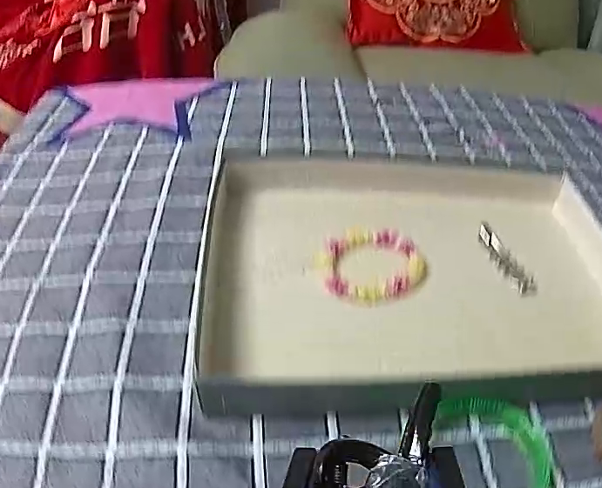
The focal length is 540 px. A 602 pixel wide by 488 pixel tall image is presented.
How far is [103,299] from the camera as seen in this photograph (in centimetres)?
33.4

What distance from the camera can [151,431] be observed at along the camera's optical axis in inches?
10.34

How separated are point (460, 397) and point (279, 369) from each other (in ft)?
0.33

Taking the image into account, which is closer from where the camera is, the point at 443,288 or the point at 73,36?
the point at 443,288

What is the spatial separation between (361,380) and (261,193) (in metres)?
0.21

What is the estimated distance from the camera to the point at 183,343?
310mm

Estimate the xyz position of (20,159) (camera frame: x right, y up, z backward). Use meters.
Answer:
(-0.274, 0.090, -0.470)

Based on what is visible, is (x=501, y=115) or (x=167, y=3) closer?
(x=501, y=115)

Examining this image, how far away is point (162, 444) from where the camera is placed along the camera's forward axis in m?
0.26

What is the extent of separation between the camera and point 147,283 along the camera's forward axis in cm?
34.8

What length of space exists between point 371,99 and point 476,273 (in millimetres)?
290

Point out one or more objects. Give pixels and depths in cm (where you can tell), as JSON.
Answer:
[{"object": "silver brooch", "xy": [508, 270], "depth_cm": 36.7}, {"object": "pink-and-yellow bead bracelet", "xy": [375, 274]}, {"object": "black hair clip", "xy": [348, 481], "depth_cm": 11.4}, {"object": "grey tray", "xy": [428, 340], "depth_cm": 31.2}]

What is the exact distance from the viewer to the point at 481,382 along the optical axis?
0.26 metres

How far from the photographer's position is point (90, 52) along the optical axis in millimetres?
909

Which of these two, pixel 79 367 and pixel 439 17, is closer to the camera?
pixel 79 367

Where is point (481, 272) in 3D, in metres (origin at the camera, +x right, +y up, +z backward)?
(0.126, -0.019, -0.362)

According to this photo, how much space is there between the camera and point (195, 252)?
0.37 meters

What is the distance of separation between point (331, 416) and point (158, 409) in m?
0.09
